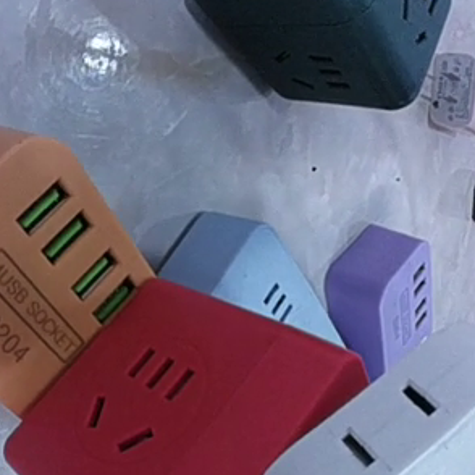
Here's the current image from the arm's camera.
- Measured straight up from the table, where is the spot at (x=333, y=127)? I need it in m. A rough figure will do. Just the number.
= 0.00
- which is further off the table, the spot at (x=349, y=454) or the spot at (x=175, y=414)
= spot at (x=349, y=454)
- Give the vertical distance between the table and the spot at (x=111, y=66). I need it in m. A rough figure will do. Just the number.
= 0.00
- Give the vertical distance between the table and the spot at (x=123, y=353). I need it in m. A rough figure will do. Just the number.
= 0.04
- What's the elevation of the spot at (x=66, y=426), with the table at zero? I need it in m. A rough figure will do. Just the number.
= 0.05
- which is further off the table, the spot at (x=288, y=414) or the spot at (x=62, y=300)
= spot at (x=288, y=414)
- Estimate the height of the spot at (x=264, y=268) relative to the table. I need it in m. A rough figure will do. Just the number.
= 0.03
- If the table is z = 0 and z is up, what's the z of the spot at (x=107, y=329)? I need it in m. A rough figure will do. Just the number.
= 0.03
